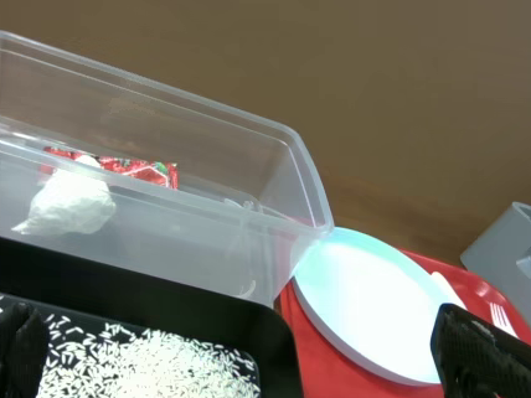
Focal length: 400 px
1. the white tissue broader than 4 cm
yes
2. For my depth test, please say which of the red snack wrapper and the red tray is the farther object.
red snack wrapper
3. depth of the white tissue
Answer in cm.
25.7
